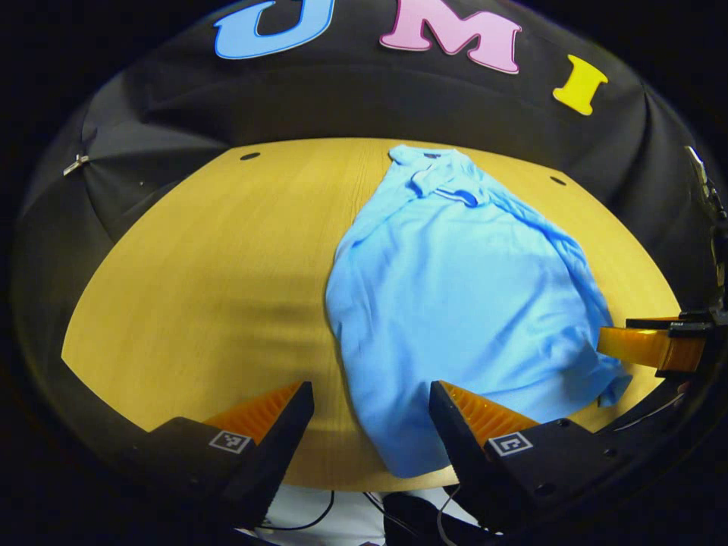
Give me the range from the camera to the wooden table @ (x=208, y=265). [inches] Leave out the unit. 9.1
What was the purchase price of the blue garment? The photo does not show what the blue garment cost, so its price cannot be determined.
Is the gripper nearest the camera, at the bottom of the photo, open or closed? The gripper is open, with a gap between its two fingers.
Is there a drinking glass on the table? No, there is not.
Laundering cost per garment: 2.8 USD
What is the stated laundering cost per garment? 2.8 USD
